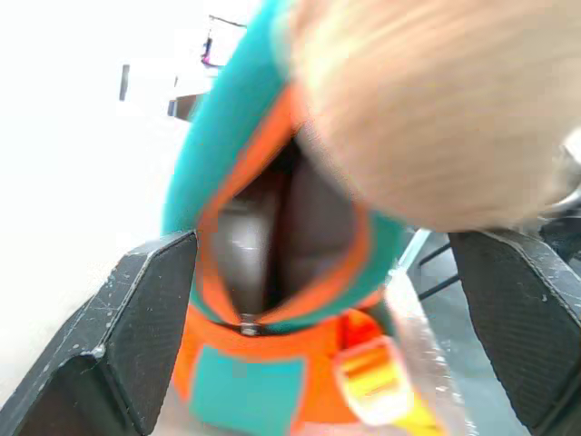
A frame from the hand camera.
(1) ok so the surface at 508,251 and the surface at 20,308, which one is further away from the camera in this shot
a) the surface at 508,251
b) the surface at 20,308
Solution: b
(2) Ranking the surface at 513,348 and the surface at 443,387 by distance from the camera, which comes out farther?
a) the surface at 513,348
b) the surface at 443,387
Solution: b
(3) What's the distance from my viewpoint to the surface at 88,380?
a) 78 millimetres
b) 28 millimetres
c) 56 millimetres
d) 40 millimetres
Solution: c
